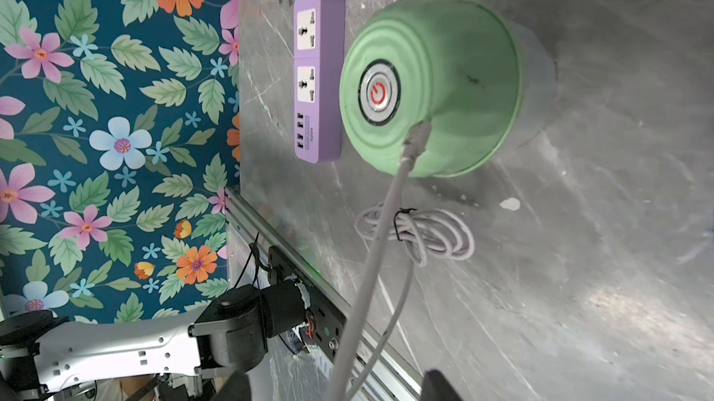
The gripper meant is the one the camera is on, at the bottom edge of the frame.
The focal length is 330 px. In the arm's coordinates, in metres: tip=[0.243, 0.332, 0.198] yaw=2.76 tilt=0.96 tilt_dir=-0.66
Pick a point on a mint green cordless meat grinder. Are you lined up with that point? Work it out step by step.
Mint green cordless meat grinder: at (436, 83)
Where the gripper would land if it went straight down: (577, 246)
Offset right in the image ≈ -0.029 m
Offset up in the image ≈ 0.084 m
Image right, in the arm's axes = (cos(yaw), sin(yaw)) = (cos(2.76), sin(2.76)) = (-0.928, 0.372)
Image up, in the arm's axes = (-sin(yaw), cos(yaw)) = (-0.372, -0.928)
Move = offset right · image right + offset up · image up = -0.029 · (-0.928, 0.372) + 0.084 · (-0.372, -0.928) = (-0.004, -0.089) m
New position = tip + move = (0.243, 0.332) + (-0.004, -0.089) = (0.239, 0.243) m
Distance to move = √((-0.004)² + (-0.089)²) = 0.089 m
Lined up (within 0.02 m)? 0.089 ≥ 0.02, so no
